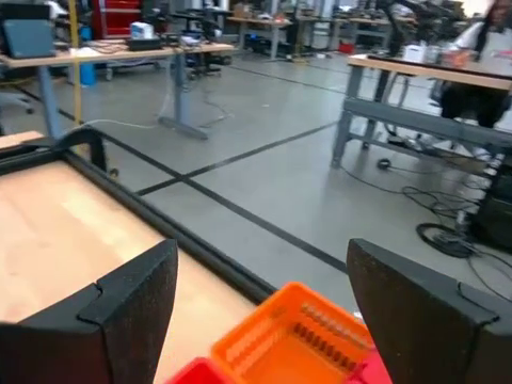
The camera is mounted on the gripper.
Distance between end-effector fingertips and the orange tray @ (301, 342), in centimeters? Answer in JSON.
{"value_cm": 24.2}
